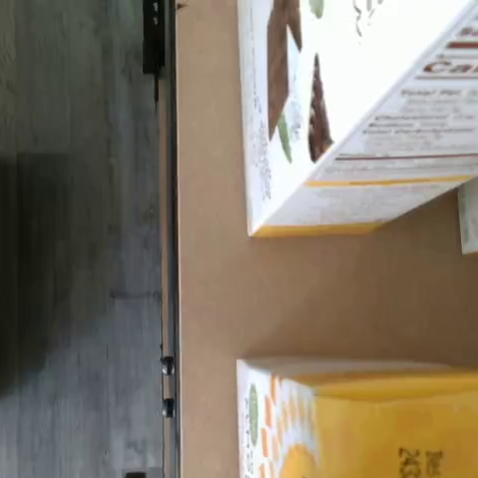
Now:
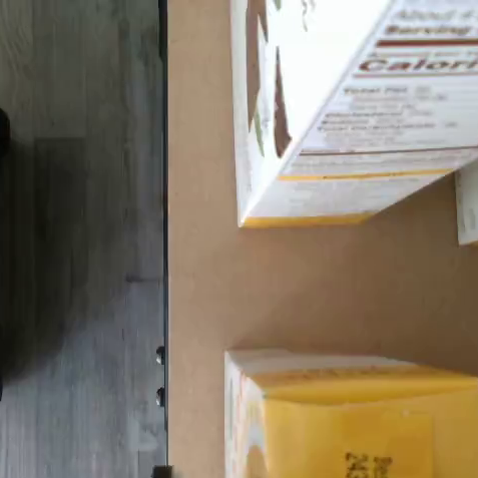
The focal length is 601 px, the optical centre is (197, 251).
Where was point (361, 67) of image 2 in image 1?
[425, 69]
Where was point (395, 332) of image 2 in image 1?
[402, 339]
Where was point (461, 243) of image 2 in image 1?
[465, 252]
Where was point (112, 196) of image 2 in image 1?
[96, 212]
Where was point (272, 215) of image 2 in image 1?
[285, 224]
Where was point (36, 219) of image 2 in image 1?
[19, 235]
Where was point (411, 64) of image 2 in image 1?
[472, 66]
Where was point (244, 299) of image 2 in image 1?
[254, 307]
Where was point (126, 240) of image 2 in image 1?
[110, 255]
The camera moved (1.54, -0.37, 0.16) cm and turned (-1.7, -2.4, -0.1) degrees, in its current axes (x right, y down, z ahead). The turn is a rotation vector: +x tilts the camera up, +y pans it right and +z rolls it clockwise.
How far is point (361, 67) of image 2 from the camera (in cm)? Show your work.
In image 1: (425, 69)
Lens distortion: small
Corrected for the turn = (425, 69) rotated by (1.7, 2.4, 0.1) degrees = (457, 46)
Parallax in x = 457 - 361 = 96 px
Pixels from centre = 457 - 197 = 260 px
Depth = (focal length * move right - pixels from centre * move ahead) / parallax = (601 * 1.54 - 260 * 0.16) / 96 = (925.54 - 41.6) / 96 = 883.94 / 96 = 9.2 cm
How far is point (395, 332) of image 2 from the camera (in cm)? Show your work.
In image 1: (402, 339)
Lens distortion: small
Corrected for the turn = (402, 339) rotated by (1.7, 2.4, 0.1) degrees = (430, 322)
Parallax in x = 430 - 395 = 35 px
Pixels from centre = 430 - 197 = 233 px
Depth = (focal length * move right - pixels from centre * move ahead) / parallax = (601 * 1.54 - 233 * 0.16) / 35 = (925.54 - 37.28) / 35 = 888.26 / 35 = 25.4 cm
